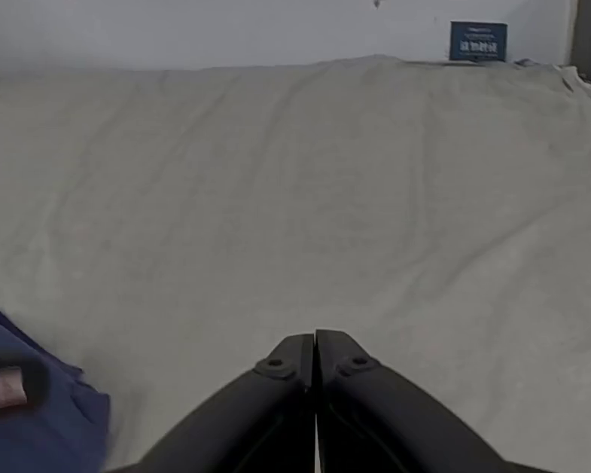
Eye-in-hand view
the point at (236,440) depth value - 70 mm.
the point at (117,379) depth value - 349 mm.
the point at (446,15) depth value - 1053 mm.
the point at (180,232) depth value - 510 mm.
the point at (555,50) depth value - 1059 mm.
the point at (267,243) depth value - 488 mm.
